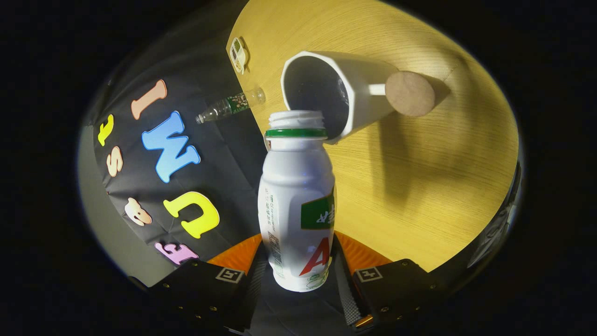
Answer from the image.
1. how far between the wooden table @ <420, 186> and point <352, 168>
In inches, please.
Around 5.1 inches
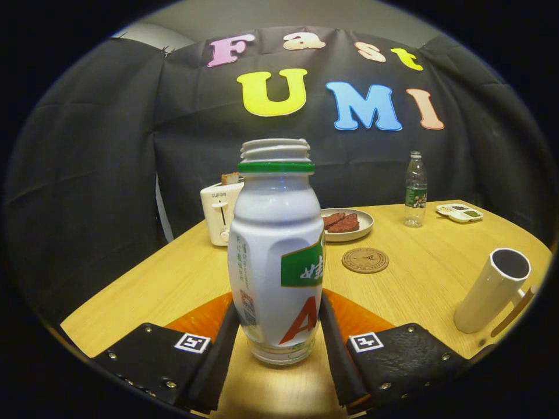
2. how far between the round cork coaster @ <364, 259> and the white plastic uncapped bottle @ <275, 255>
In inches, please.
Around 11.2 inches
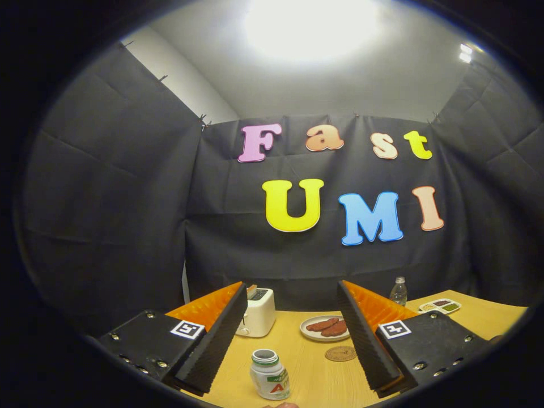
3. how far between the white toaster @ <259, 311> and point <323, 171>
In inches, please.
Around 31.7 inches
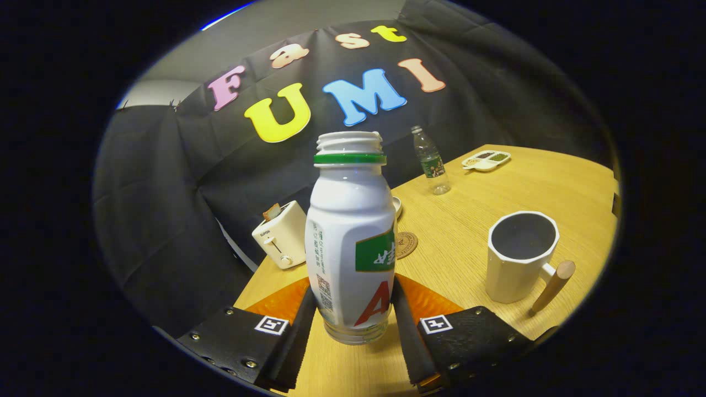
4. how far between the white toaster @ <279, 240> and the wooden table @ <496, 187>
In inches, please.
Around 23.8 inches
